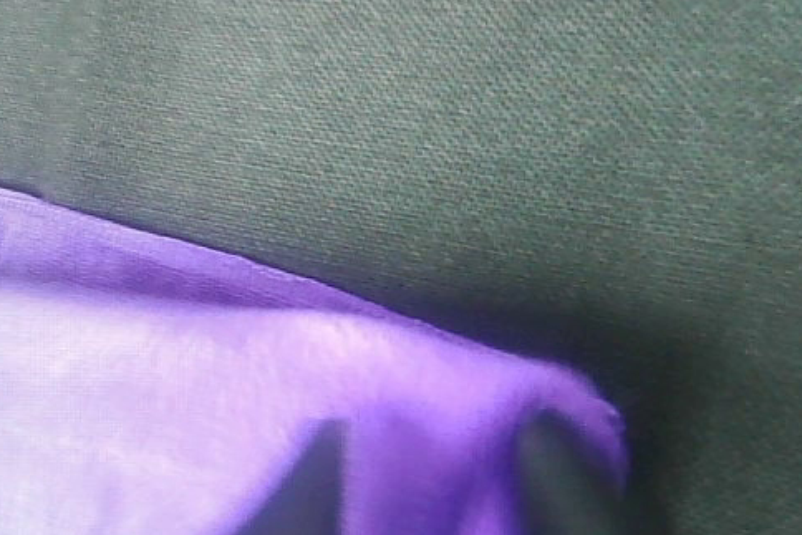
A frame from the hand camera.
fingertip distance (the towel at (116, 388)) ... 7cm
